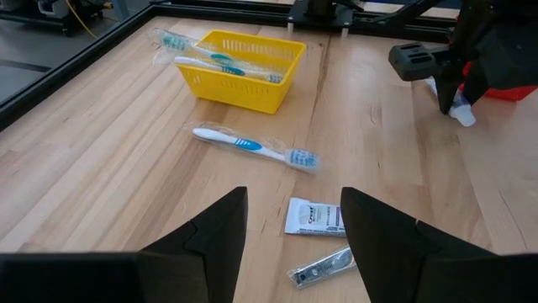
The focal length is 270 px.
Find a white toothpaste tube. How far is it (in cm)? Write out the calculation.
Location: (314, 218)
Opposite edges: (315, 234), (316, 203)
Apparent size = √((316 - 315)² + (234 - 203)²) = 31 px
Real size ≈ 3.0 cm
Distance = focal length × real size / apparent size = 270 × 3.0 / 31 = 26.1 cm
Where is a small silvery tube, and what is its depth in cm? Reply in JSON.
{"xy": [333, 264], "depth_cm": 22.5}
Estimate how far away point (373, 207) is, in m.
0.08
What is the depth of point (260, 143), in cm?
32.1
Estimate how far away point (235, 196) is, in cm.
9.7
